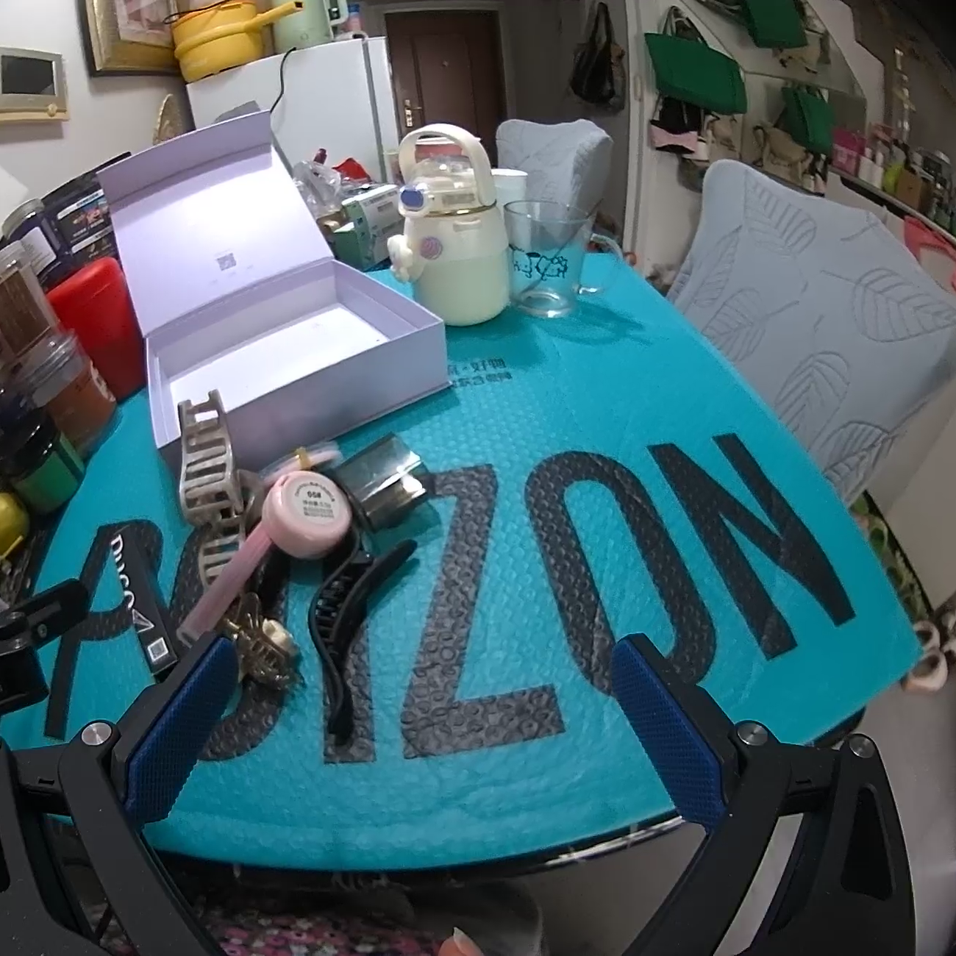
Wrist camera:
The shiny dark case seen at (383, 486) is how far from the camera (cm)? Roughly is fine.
25

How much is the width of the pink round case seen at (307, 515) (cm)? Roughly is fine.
5

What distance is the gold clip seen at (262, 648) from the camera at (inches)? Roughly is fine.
8

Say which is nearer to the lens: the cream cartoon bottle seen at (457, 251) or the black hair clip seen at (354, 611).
black hair clip

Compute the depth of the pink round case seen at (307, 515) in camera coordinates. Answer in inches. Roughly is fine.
9

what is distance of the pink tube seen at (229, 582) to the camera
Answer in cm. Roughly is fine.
21

